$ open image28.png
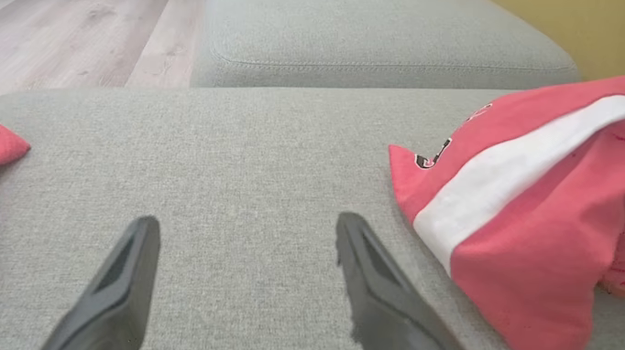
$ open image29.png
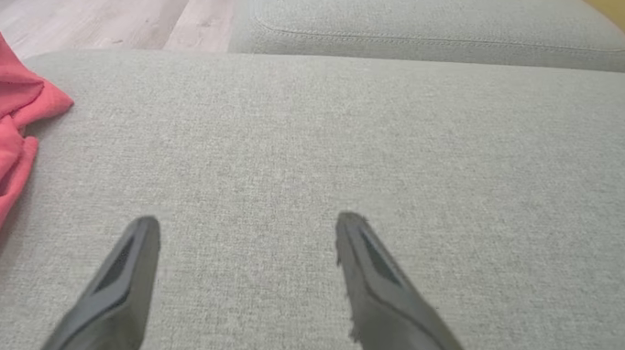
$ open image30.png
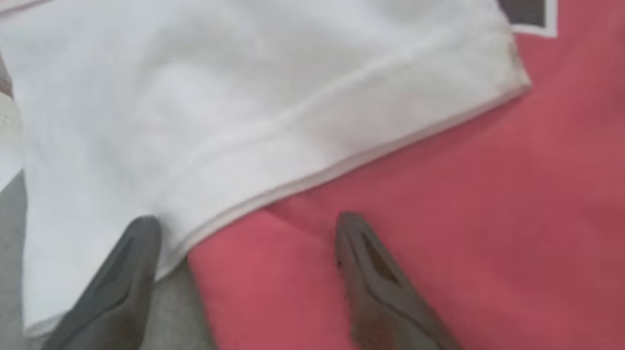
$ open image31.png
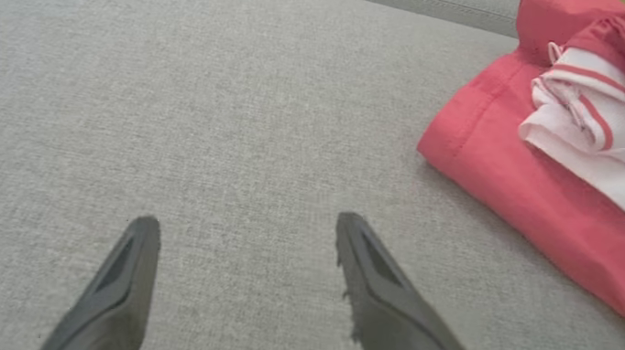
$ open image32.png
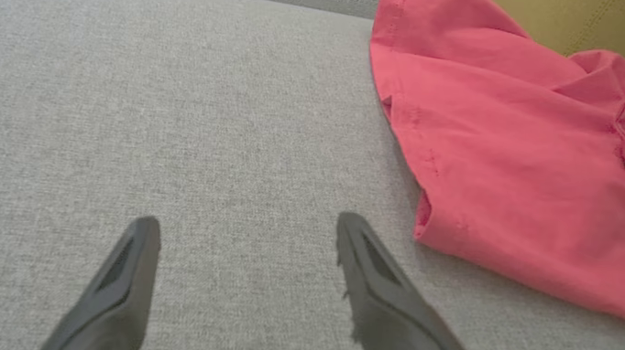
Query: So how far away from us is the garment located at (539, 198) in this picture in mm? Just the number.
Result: 234
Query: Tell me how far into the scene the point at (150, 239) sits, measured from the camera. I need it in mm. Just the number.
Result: 92
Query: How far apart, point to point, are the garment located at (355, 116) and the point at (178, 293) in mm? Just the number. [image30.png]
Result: 55
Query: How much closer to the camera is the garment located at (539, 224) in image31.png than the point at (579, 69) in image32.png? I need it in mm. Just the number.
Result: 118
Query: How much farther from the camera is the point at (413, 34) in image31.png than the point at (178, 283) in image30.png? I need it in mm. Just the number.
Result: 253
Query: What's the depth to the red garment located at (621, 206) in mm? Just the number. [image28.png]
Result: 180
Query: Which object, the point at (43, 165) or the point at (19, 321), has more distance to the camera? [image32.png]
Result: point at (43, 165)
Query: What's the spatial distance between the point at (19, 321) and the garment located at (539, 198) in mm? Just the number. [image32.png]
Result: 231
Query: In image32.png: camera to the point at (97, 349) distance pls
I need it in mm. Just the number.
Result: 67
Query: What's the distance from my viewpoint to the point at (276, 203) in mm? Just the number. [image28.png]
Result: 271
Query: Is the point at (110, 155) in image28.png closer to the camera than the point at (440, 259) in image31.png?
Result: nope
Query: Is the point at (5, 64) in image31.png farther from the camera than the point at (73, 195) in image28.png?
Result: nope
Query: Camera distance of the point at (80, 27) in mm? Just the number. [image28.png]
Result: 1660
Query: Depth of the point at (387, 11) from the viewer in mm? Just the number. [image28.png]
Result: 712
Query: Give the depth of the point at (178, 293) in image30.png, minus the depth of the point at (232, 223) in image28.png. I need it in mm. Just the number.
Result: -156
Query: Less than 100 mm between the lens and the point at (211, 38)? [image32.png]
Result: nope
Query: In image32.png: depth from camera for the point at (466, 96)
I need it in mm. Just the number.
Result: 291
